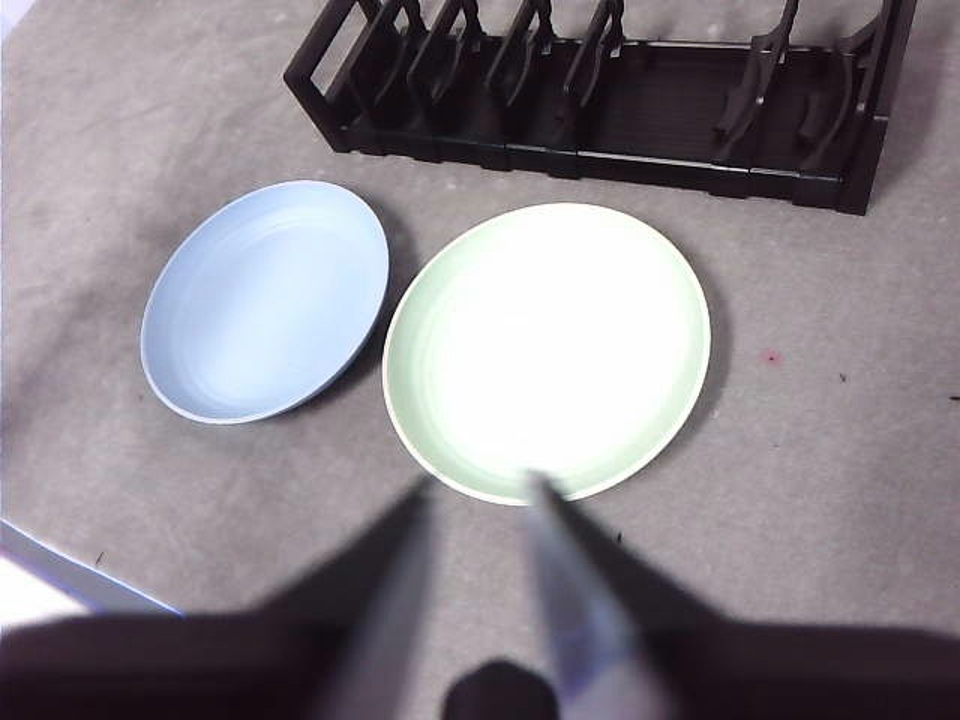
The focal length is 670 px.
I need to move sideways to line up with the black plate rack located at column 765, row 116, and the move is one hundred seventy-nine millimetres to the right.
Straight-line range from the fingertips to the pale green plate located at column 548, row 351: two hundred ninety-seven millimetres.
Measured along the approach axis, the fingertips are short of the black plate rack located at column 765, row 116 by three hundred fifty-five millimetres.
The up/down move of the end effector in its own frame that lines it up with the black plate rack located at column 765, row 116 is fifty-nine millimetres up.
